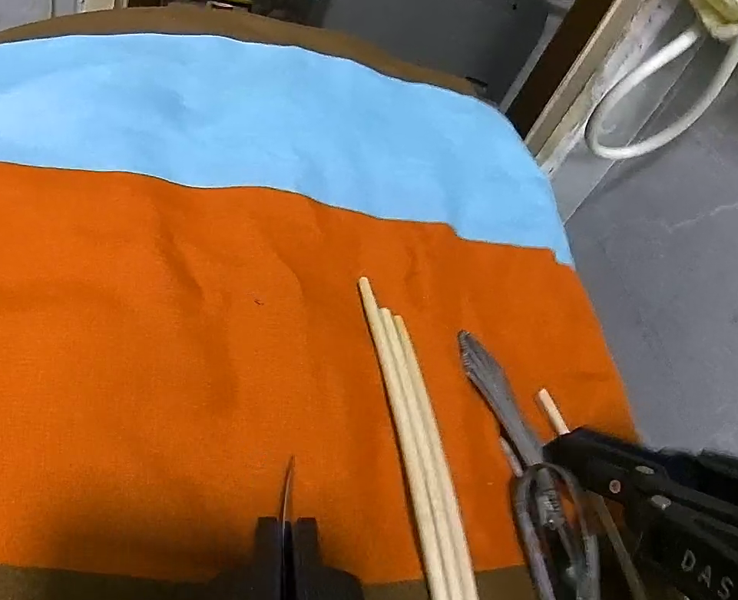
### Who's closer to the camera, the point at column 51, row 261 or the point at column 576, row 308? Answer in a sentence.
It looks like the point at column 51, row 261 is nearer.

### Estimate the camera's range to the point at column 605, row 142. Answer in a sentence.
The point at column 605, row 142 sits about 72.7 cm away.

### the point at column 219, row 368 further than 30 cm from cam
Return a boolean.
False

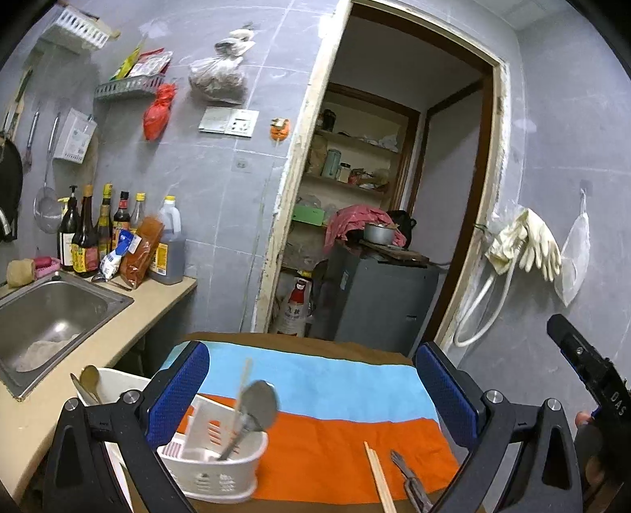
### Who's closer to the camera, the point at column 174, row 121 or the point at column 336, row 93? Answer in a sentence.
It looks like the point at column 174, row 121 is nearer.

### Estimate the camera's range to the point at column 339, row 192. Answer in a sentence.
The point at column 339, row 192 sits about 204.2 cm away.

### the point at column 386, row 184 further than 100 cm from cam
Return a boolean.
True

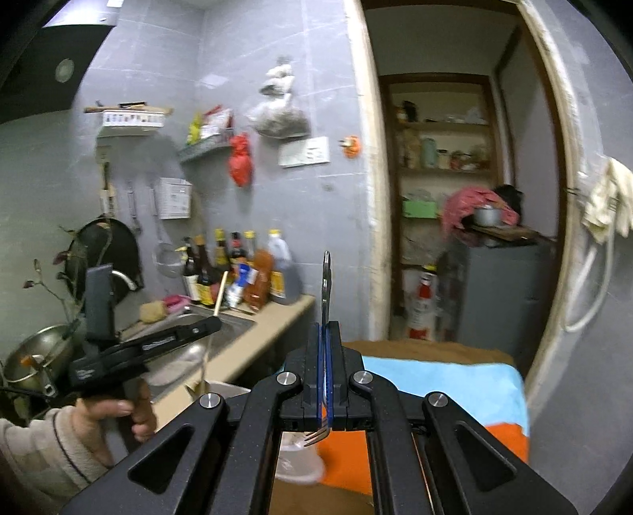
### Who's closer to the camera, the point at column 370, row 359 or the point at column 440, row 401? Answer in a sentence.
It looks like the point at column 440, row 401 is nearer.

### Estimate the camera's range to the point at column 481, row 357. Answer in a sentence.
The point at column 481, row 357 sits about 41.5 cm away.

### the point at column 438, row 185 further than 80 cm from cam
Return a boolean.
True

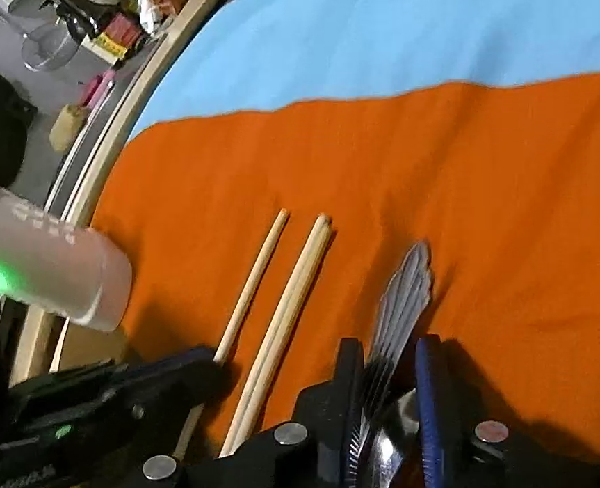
### Who's closer to the camera, the point at column 530, row 321 or the point at column 420, row 3? Answer in a sentence.
It looks like the point at column 530, row 321 is nearer.

### Estimate the camera's range to the point at column 514, row 26. Answer in a sentence.
The point at column 514, row 26 sits about 12.6 cm away.

### the point at column 462, row 359 further than 6 cm from cam
Return a boolean.
True

